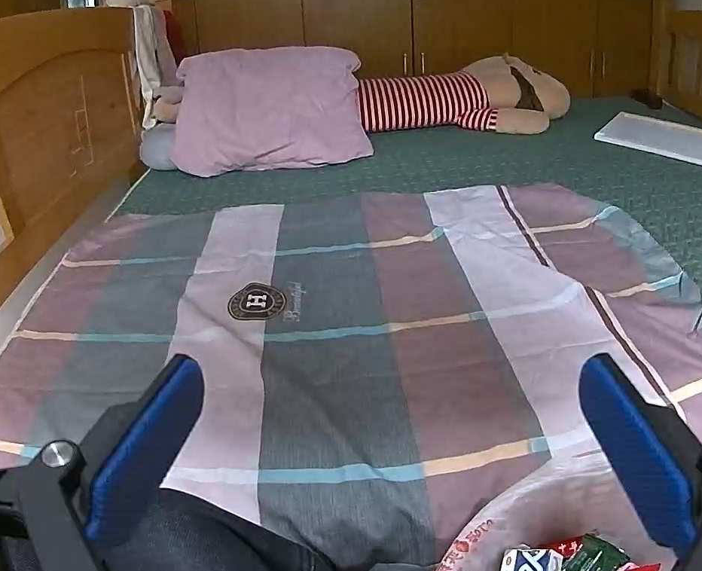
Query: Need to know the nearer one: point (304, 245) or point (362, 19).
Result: point (304, 245)
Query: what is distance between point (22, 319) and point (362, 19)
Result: 1.38 m
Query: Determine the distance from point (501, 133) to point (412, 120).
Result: 0.25 m
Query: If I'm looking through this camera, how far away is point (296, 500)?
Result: 0.38 m
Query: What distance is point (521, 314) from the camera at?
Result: 0.55 m
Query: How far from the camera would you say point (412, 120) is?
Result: 1.24 m
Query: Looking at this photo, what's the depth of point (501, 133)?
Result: 1.19 m
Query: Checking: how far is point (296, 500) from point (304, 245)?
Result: 0.45 m
